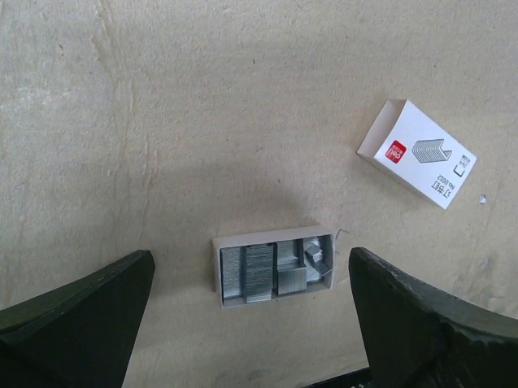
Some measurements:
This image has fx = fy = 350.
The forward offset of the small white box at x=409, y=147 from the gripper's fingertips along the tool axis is 42 mm.
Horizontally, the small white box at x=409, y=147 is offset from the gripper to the right.
